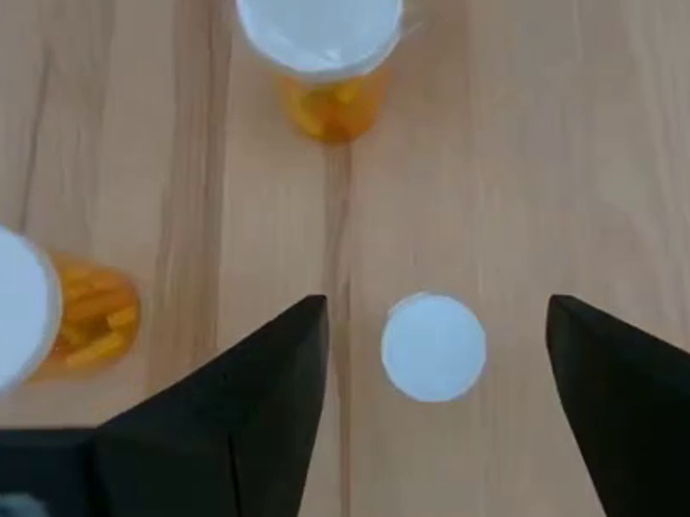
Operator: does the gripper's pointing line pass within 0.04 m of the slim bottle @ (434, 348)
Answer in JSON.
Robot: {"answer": true}
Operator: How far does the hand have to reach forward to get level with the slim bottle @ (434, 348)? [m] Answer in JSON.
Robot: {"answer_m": 0.020}
